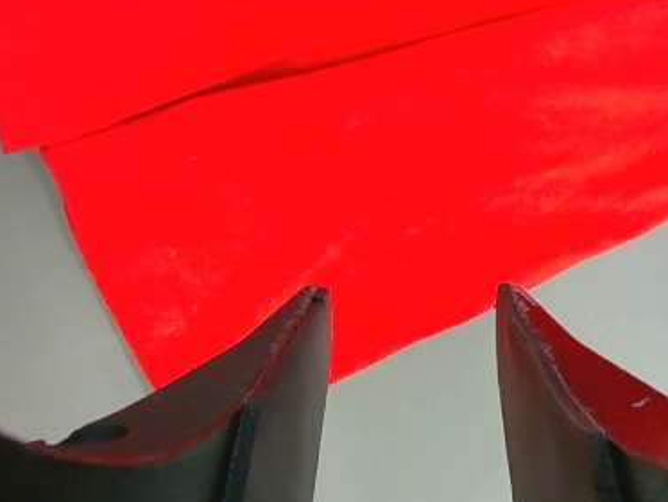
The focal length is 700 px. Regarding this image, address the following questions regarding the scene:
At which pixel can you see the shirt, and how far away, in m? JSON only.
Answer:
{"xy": [452, 51], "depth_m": 0.248}

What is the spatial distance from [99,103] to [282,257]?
8.0 centimetres

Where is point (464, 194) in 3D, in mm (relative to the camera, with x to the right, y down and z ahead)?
(52, -22, 273)

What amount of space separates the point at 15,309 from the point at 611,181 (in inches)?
9.34

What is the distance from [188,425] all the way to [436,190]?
0.654ft

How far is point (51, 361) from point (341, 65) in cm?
13.7

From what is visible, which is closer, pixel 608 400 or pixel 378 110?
pixel 608 400

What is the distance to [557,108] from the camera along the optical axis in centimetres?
27.4

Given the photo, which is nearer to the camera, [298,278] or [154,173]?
[154,173]

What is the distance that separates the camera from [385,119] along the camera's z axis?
248mm

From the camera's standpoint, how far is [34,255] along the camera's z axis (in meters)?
0.23

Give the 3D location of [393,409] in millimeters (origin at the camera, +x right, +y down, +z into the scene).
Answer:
(26, 68, 304)

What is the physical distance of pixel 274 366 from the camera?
0.330 feet

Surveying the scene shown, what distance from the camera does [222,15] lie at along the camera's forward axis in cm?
21.5

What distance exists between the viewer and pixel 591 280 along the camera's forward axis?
0.32 meters

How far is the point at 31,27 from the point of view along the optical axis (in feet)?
0.64

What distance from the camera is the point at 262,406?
89mm

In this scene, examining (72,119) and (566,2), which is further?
(566,2)
